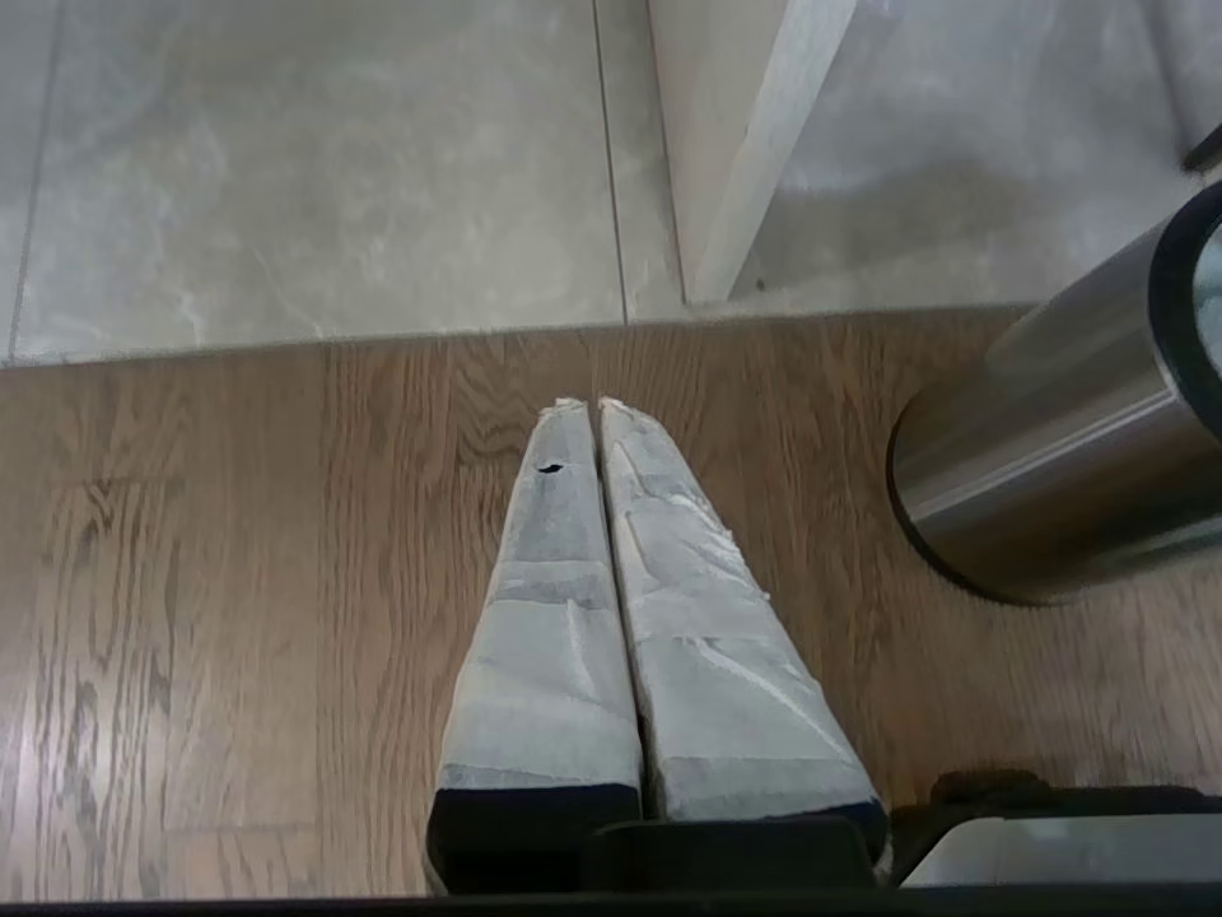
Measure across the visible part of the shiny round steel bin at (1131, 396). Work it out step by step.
Actual size ~ 19.1 cm
Opposite edges: (1094, 270), (1178, 557)
Size in the image = sqrt((1178 - 1094)**2 + (557 - 270)**2) = 299 px
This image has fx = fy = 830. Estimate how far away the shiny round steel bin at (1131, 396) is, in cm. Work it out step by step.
Distance = focal length * actual size / size in the image = 830 * 19.1 / 299 = 53.0 cm
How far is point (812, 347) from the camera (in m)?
0.802
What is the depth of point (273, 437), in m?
0.783
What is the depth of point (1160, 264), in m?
0.455
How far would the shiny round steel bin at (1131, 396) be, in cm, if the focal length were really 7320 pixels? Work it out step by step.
Distance = focal length * actual size / size in the image = 7320 * 19.1 / 299 = 467.6 cm
